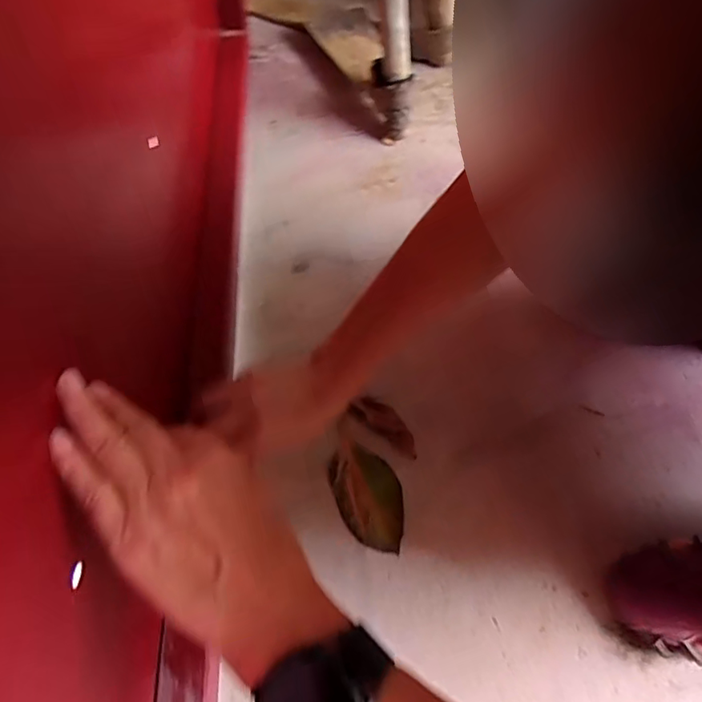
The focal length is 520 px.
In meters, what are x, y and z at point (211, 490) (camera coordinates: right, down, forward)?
(-0.067, 0.067, 0.248)

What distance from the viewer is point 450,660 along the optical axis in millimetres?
460

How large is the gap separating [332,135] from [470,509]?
589 mm

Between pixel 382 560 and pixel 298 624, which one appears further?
pixel 382 560

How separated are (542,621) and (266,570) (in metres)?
0.35

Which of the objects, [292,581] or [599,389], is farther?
[599,389]

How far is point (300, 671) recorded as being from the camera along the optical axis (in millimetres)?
209

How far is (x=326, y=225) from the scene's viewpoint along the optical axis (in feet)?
2.36

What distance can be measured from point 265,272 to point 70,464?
44.1 centimetres

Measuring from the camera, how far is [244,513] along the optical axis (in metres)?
0.25

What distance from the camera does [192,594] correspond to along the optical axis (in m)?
0.24

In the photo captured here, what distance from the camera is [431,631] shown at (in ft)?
1.54

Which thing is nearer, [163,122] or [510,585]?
[510,585]

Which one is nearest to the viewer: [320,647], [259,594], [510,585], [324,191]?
[320,647]

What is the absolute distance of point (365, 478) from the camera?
537 mm

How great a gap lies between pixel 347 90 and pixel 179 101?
0.32 metres

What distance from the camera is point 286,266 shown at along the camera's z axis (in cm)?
67.6

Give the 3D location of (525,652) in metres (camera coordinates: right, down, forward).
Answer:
(0.157, 0.272, 0.469)

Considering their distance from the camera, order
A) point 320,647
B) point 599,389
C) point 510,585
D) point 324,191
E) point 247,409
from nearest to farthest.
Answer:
point 320,647 < point 247,409 < point 510,585 < point 599,389 < point 324,191

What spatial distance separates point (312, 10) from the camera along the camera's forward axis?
3.084 feet

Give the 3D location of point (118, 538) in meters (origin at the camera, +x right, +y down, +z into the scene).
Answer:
(-0.107, 0.086, 0.239)

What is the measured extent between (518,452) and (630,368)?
18.2 cm

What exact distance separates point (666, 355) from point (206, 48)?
31.77 inches
